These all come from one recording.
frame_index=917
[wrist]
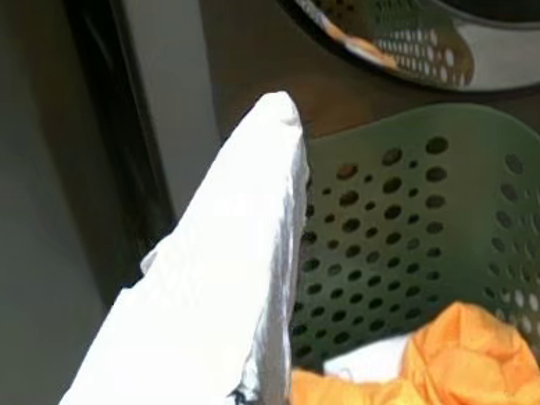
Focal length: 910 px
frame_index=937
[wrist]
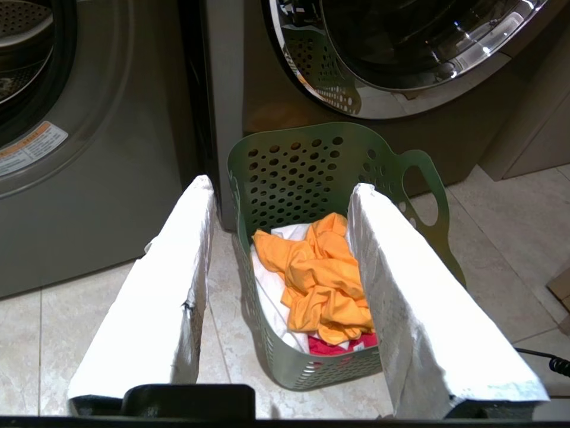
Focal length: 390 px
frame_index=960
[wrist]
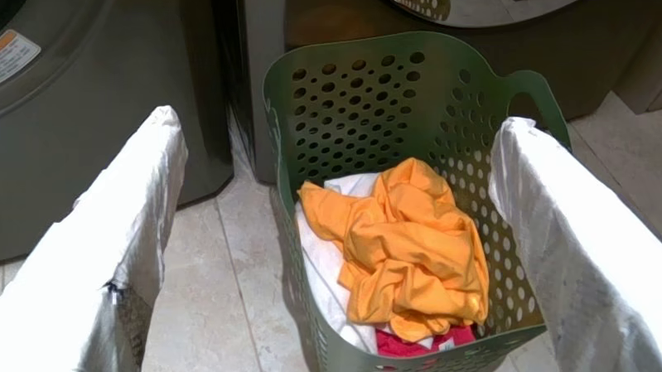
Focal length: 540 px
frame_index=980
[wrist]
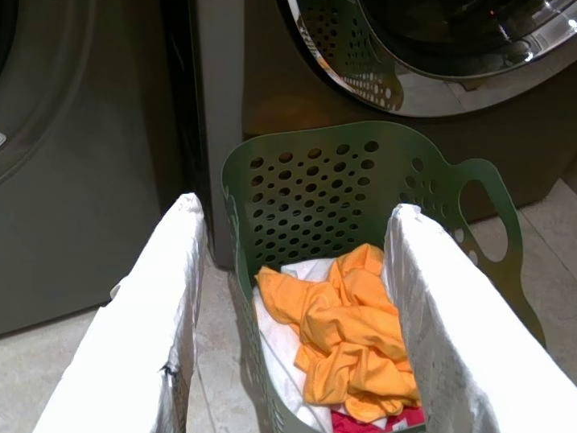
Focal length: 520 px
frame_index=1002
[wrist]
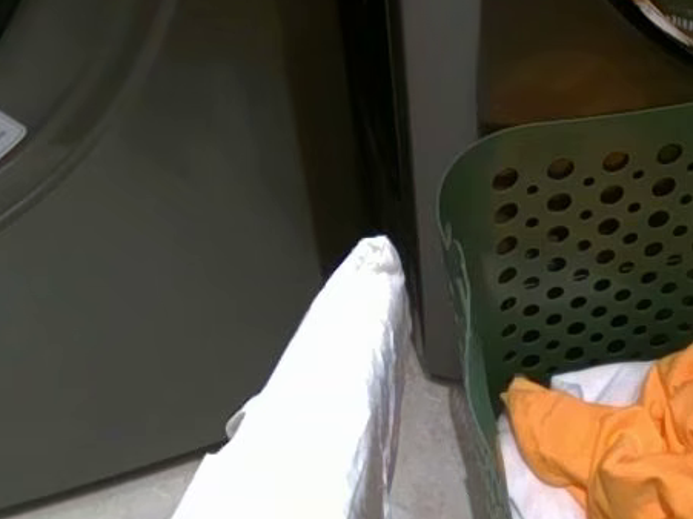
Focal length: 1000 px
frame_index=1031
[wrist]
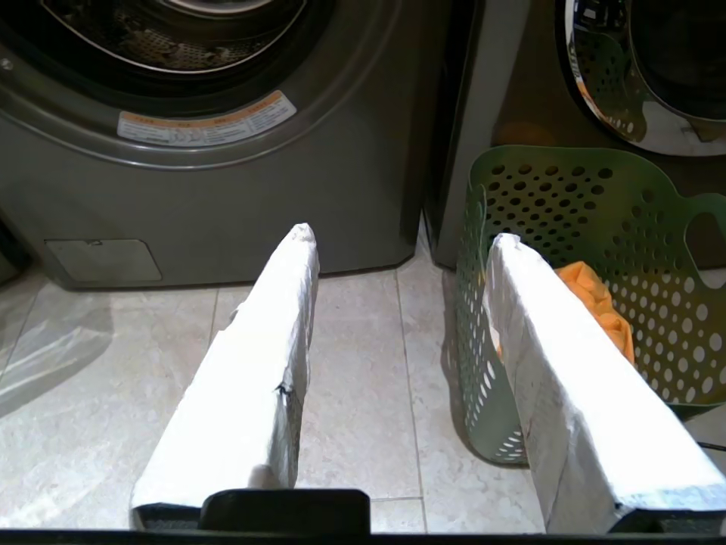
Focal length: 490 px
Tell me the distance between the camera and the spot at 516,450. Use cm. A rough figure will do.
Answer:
About 64cm.
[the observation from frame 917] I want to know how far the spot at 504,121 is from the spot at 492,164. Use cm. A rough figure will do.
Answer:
Approximately 4cm.
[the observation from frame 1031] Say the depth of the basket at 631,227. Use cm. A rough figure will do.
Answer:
72cm from the camera.
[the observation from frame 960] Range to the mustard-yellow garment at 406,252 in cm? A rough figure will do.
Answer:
It's about 64cm away.
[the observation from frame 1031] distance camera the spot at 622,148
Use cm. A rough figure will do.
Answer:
69cm, roughly.
